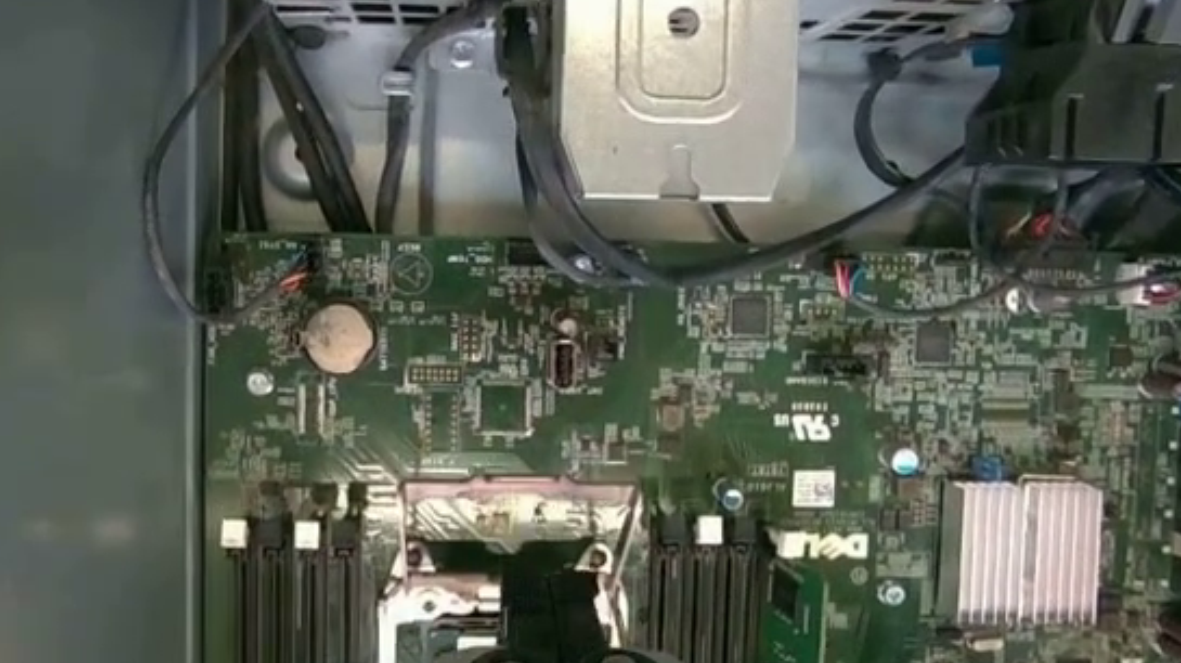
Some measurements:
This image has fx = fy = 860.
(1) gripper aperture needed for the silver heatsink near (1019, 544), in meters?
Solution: Around 0.047 meters, I'd say.
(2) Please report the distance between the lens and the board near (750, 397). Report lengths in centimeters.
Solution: Estimated at 26.1 centimeters.
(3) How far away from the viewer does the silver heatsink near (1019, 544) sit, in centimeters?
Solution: That's 25.8 centimeters.
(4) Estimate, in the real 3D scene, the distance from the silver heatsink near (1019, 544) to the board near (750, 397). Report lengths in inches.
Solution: Around 3.6 inches.
